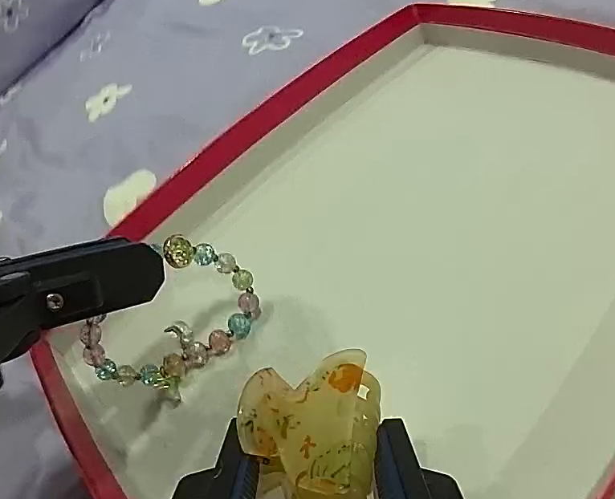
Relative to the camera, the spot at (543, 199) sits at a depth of 17.6 centimeters.
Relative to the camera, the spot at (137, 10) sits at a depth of 47.8 centimeters.
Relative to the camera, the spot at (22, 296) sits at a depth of 10.7 centimeters.
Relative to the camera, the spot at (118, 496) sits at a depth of 13.7 centimeters.
